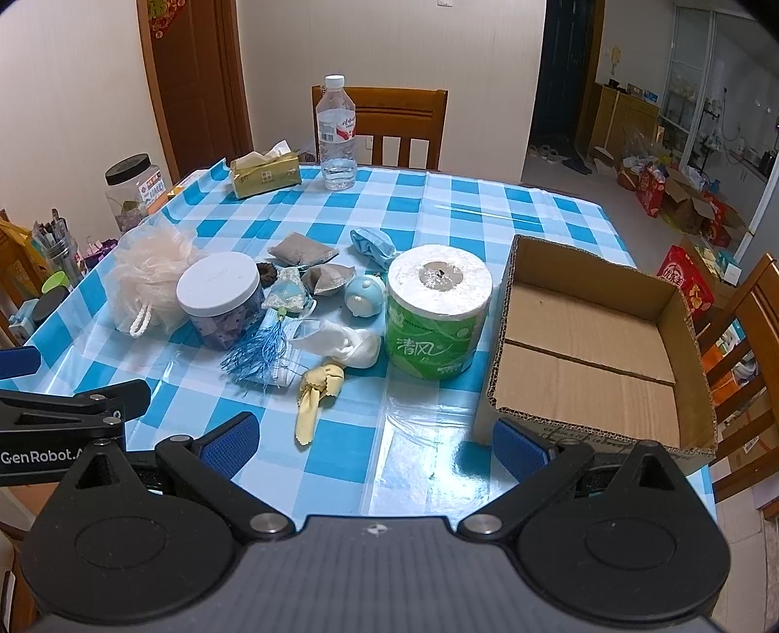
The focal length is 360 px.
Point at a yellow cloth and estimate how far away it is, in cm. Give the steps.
Position in the image: (320, 381)
Edge pixels: (295, 428), (332, 363)
Size in pixels = sqrt((332 - 295)^2 + (428 - 363)^2) = 75 px
Real size: about 7.0 cm
Distance from the camera = focal length * real size / size in pixels = 360 * 7.0 / 75 = 33.6 cm
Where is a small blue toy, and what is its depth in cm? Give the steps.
Position in the image: (366, 291)
Edge pixels: (365, 274), (365, 317)
Size in pixels = 317 - 274 = 43 px
Real size: about 4.7 cm
Distance from the camera = focal length * real size / size in pixels = 360 * 4.7 / 43 = 39.3 cm
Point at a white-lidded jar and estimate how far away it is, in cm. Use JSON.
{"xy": [220, 291], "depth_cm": 35.1}
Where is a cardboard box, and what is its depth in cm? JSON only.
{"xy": [596, 359], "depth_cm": 35.6}
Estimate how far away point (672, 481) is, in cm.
6.4
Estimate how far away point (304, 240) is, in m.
0.495
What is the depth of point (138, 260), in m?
0.345
